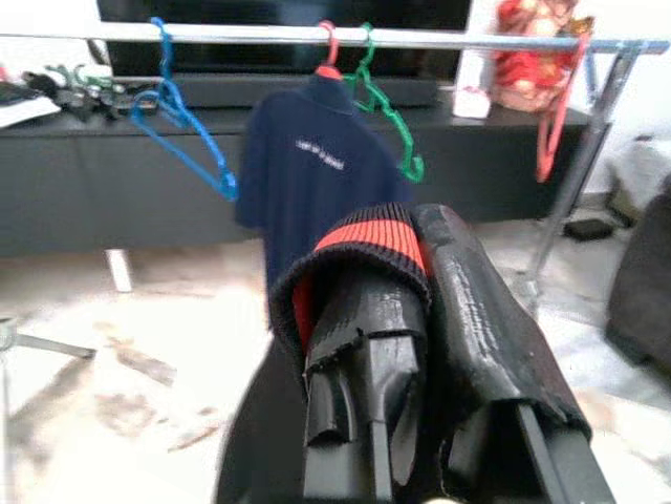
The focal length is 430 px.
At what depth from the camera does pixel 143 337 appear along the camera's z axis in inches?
47.04

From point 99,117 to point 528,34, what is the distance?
4.130 ft

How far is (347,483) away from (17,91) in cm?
127.2

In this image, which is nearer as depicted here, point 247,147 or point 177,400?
point 247,147

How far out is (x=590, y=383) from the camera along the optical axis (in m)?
1.15

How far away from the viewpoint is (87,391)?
103.9 centimetres

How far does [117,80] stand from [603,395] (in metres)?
1.57

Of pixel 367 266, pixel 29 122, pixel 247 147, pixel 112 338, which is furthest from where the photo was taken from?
pixel 112 338

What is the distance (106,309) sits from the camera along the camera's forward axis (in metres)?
1.28

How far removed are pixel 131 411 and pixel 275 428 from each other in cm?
104.6

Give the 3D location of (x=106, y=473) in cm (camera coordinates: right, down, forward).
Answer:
(-47.6, 46.6, 88.7)

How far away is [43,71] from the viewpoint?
1222mm

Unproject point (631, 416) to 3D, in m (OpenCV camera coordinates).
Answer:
(0.749, 0.421, 1.070)

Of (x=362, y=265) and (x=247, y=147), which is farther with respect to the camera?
(x=247, y=147)

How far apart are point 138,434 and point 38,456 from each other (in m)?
0.20

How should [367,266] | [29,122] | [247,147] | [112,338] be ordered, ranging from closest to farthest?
[367,266]
[247,147]
[29,122]
[112,338]

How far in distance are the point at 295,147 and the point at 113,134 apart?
0.55 m

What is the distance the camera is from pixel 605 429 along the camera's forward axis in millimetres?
1033

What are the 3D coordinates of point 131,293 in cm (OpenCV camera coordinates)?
(-64.4, 14.1, 135.0)

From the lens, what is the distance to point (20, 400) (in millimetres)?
1010

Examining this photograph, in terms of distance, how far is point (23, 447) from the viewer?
0.92m

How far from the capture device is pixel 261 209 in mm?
839

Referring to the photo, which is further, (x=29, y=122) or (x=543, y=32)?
(x=543, y=32)
